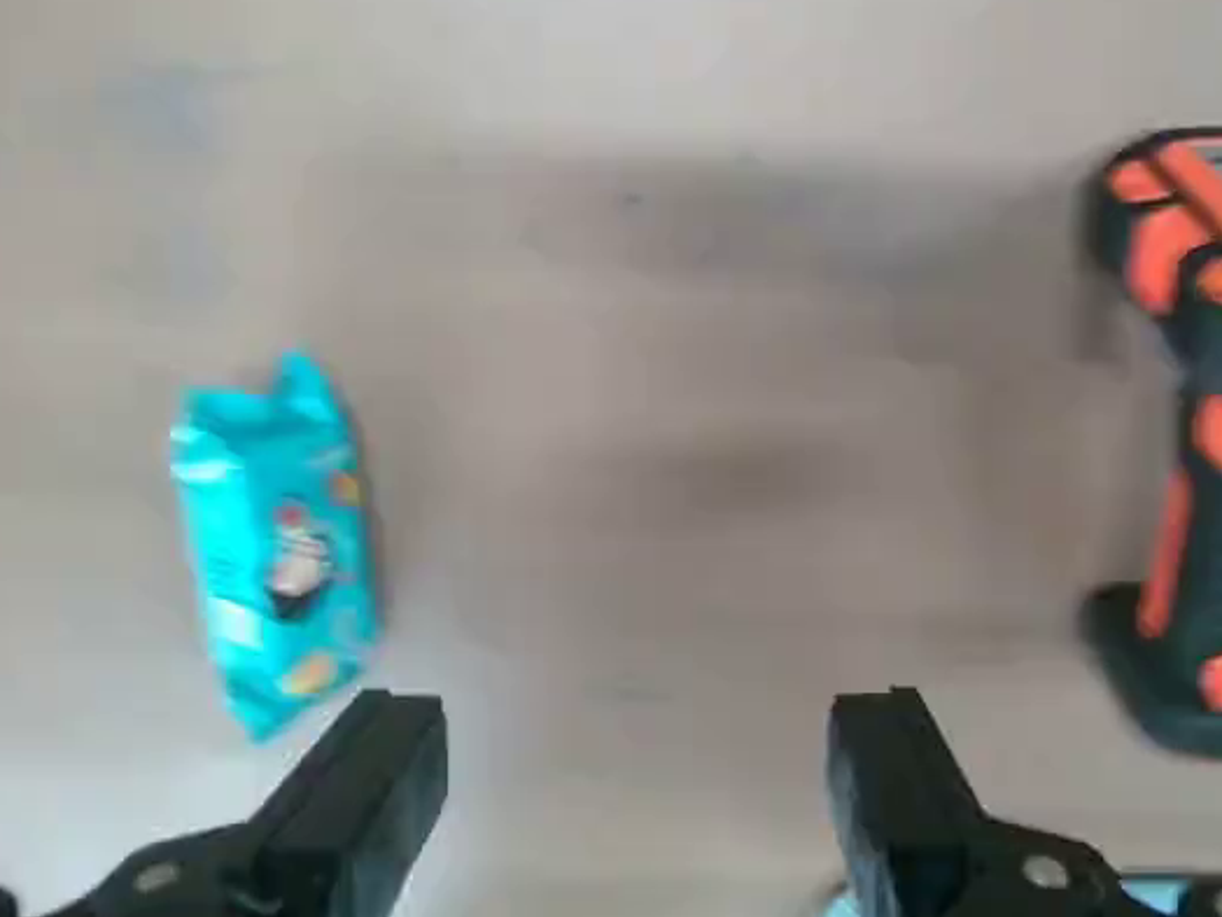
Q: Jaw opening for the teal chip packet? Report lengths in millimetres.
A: 56mm
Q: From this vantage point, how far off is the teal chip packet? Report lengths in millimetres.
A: 287mm
